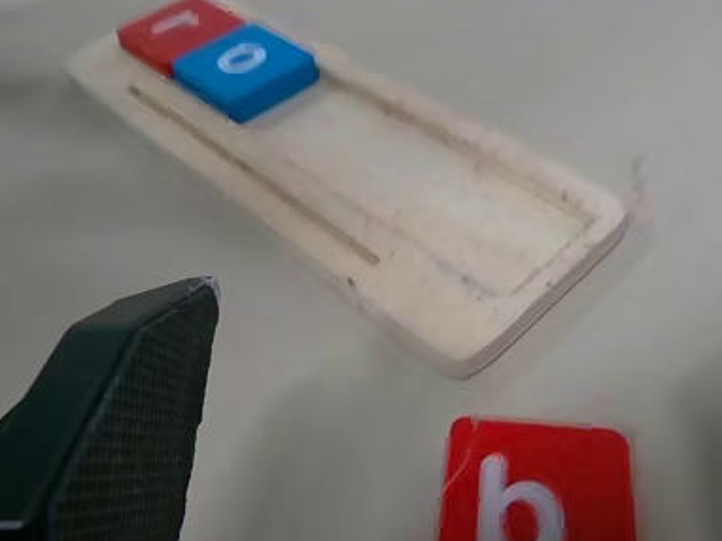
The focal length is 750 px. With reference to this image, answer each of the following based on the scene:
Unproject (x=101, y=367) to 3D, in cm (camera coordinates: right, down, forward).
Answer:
(-2.4, 0.9, 7.2)

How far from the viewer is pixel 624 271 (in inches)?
6.04

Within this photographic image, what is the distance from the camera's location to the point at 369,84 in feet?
0.67

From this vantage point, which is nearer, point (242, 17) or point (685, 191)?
point (685, 191)

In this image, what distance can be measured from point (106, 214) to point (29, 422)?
5.09 inches

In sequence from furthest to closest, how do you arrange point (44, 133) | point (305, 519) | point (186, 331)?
point (44, 133)
point (305, 519)
point (186, 331)

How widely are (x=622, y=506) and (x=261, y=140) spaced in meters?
0.13

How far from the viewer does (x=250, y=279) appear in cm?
16.7

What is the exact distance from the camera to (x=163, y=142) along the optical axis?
200mm

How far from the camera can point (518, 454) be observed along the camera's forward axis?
0.12 meters

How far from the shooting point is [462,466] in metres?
0.12

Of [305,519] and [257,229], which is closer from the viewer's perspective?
[305,519]

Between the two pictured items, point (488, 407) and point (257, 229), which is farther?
point (257, 229)

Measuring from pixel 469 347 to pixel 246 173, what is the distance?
0.08m

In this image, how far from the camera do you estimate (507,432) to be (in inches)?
4.88

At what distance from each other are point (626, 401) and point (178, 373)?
8.2cm

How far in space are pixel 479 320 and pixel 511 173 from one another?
1.78 inches

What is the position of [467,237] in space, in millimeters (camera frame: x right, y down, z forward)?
(24, -7, 163)

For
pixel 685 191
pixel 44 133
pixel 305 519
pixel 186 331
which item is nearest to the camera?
pixel 186 331

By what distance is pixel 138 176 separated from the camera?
19.6cm

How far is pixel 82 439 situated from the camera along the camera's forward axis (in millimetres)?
65

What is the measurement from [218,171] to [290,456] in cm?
8.3

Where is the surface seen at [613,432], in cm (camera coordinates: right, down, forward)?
(4.1, 2.6, 11.9)
